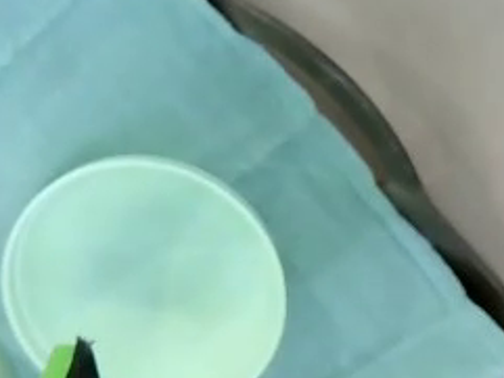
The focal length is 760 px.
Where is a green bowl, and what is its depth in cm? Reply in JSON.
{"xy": [145, 285], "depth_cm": 33.2}
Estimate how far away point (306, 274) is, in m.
0.335
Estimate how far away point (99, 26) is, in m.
0.316
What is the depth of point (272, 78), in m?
0.314
